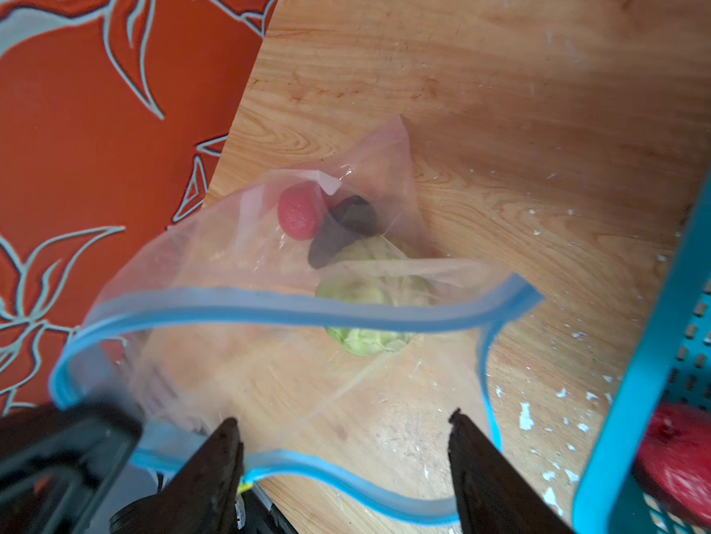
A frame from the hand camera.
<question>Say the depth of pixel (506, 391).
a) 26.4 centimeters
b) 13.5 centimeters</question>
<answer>a) 26.4 centimeters</answer>
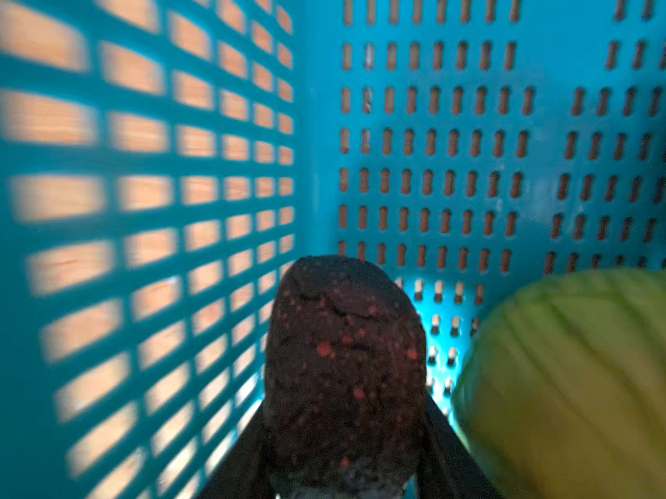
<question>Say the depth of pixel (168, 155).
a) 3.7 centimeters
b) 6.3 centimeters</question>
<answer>b) 6.3 centimeters</answer>
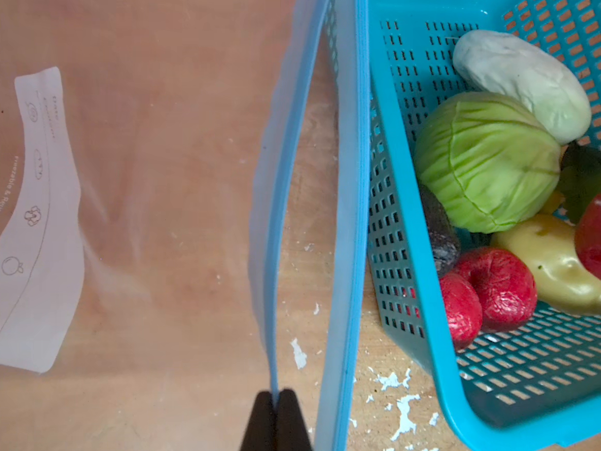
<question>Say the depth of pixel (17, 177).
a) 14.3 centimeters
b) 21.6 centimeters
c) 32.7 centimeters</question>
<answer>b) 21.6 centimeters</answer>
